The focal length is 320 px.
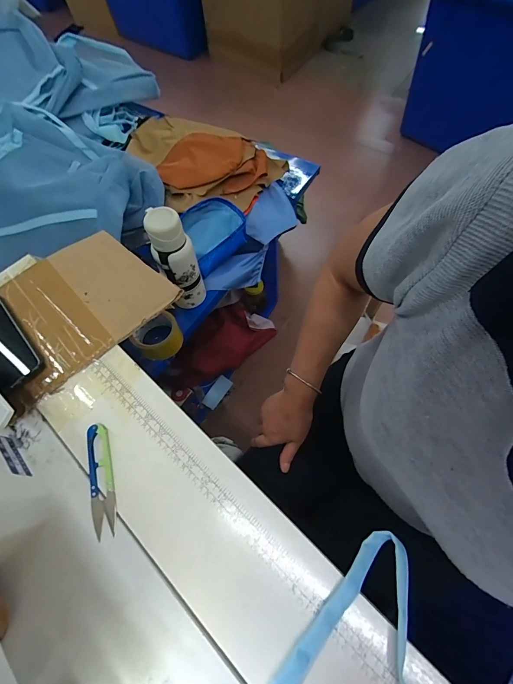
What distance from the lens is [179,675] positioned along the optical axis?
281 mm

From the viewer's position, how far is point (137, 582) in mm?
313

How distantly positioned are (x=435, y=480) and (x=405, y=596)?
12.9 centimetres

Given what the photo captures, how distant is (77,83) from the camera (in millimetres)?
915

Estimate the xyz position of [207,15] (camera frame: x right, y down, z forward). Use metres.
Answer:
(-0.280, -1.856, 1.801)

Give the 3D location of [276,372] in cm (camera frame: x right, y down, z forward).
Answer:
(7.5, 11.4, 117.8)

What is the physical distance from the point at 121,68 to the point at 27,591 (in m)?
1.340

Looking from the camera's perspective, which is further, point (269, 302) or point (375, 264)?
point (269, 302)

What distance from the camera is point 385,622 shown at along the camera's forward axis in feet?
0.947

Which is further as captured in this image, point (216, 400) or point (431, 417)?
point (216, 400)

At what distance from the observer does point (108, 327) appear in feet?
1.454

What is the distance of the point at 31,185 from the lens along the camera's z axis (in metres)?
0.751

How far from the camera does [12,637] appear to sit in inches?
11.34

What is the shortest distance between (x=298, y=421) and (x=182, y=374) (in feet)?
2.362

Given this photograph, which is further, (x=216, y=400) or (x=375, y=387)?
(x=216, y=400)

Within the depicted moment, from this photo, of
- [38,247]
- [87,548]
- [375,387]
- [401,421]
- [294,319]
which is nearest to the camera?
[401,421]

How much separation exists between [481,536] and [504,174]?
0.244 m

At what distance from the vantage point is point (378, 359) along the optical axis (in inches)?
12.03

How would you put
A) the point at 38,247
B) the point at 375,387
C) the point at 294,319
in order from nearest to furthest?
the point at 375,387, the point at 38,247, the point at 294,319

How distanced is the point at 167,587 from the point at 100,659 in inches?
3.07

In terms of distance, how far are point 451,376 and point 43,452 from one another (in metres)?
0.430

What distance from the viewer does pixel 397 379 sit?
0.864ft

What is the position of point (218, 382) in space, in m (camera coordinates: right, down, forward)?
(-0.138, 0.146, 1.152)
